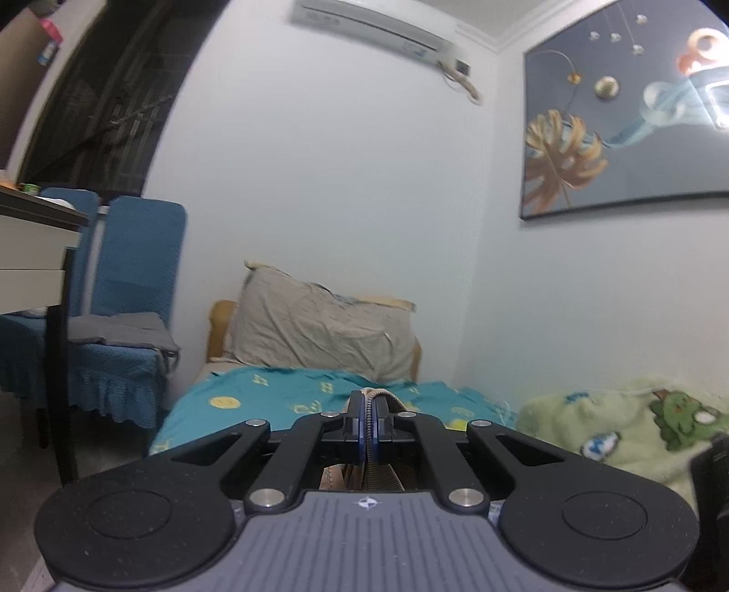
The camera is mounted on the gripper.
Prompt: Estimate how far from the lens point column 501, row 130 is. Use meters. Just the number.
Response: 1.483

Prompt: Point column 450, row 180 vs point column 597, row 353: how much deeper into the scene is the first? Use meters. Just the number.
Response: 0.619

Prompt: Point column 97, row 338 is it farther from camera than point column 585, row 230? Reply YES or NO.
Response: NO

